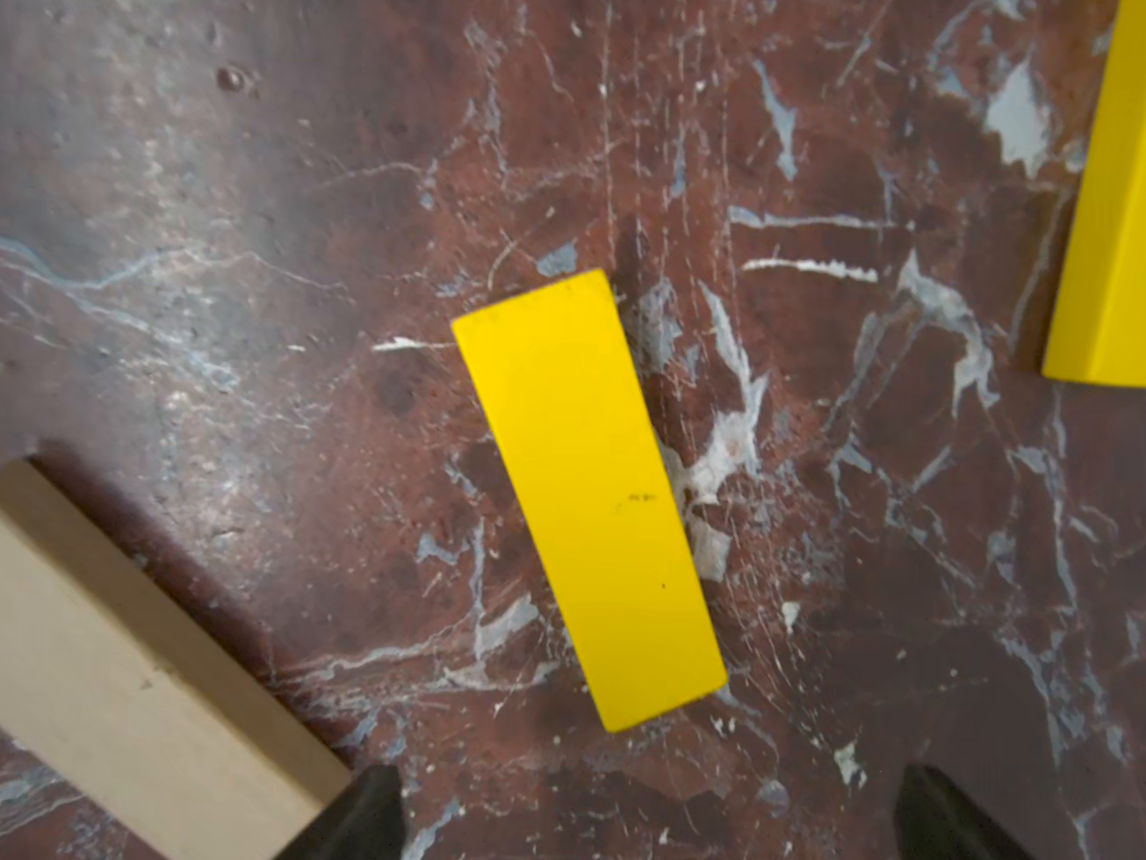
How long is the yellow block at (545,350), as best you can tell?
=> About 0.09 m
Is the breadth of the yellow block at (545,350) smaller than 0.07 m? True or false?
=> True
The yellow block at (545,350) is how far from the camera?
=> About 0.11 m
